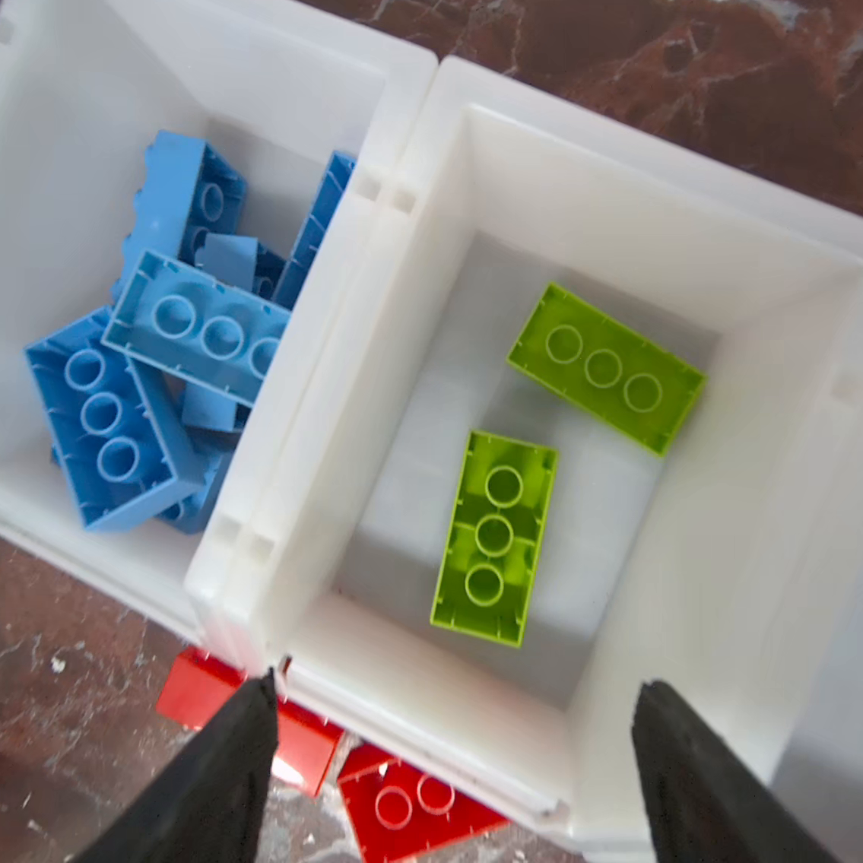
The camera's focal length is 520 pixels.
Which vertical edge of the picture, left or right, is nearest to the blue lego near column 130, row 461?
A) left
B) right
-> A) left
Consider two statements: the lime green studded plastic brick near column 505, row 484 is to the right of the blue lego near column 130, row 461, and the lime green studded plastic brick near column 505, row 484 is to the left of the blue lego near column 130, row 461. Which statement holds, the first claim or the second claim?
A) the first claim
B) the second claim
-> A) the first claim
